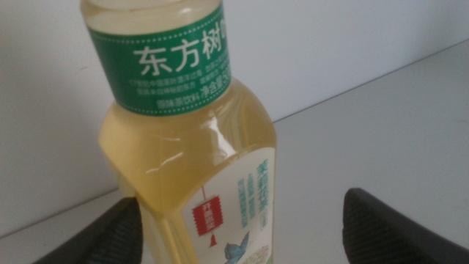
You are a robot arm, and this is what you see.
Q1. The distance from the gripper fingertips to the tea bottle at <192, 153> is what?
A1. 0.031 meters

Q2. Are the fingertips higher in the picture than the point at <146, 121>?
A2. no

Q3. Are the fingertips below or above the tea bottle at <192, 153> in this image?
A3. below

